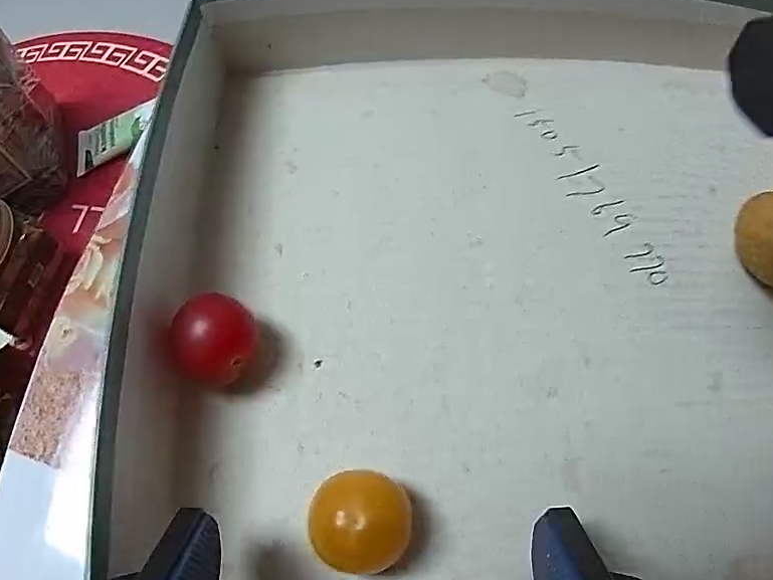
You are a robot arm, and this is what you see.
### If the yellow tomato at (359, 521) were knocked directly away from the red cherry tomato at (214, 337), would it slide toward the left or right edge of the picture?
Right

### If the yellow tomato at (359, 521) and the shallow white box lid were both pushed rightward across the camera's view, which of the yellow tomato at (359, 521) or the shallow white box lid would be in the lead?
The yellow tomato

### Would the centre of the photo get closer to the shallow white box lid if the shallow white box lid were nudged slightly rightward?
Yes

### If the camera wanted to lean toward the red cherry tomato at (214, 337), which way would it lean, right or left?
Left

